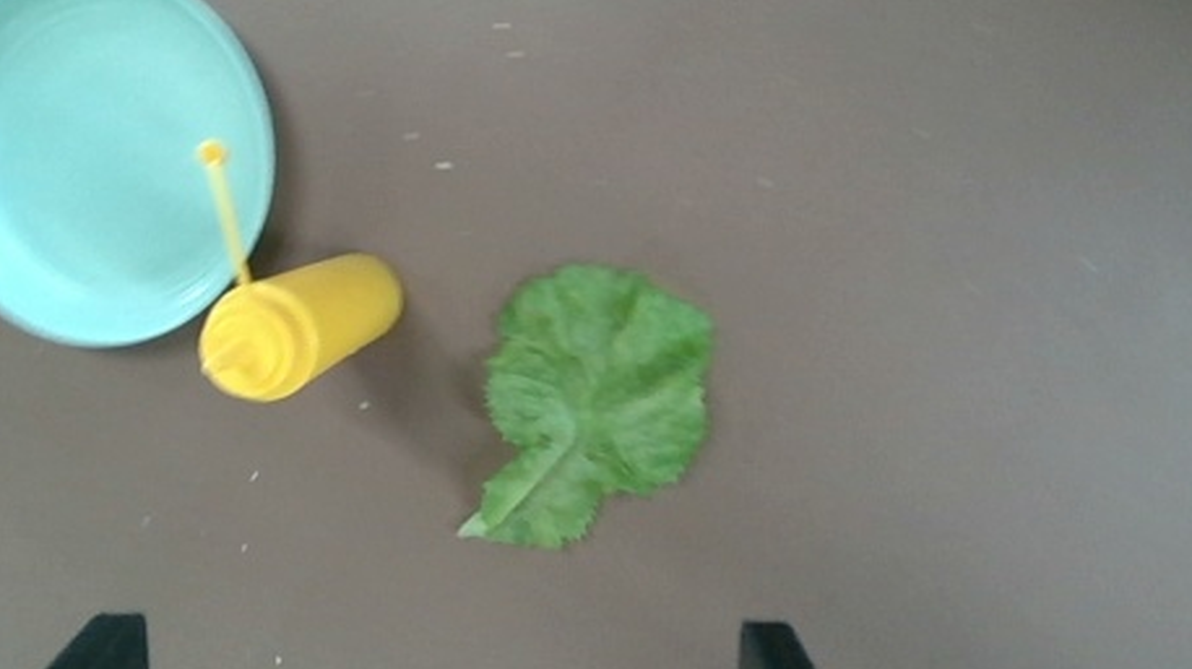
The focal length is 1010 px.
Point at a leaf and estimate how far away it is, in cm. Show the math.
Location: (602, 363)
Edge pixels: (572, 539), (621, 270)
Size in the image = sqrt((621 - 572)^2 + (539 - 270)^2) = 273 px
True size: about 14.5 cm
Distance = focal length * true size / size in the image = 1010 * 14.5 / 273 = 53.6 cm
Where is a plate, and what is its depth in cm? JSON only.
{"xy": [76, 92], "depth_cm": 54.2}
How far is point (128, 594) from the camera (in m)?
0.578
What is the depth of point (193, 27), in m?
0.519
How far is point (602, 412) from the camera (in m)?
0.516
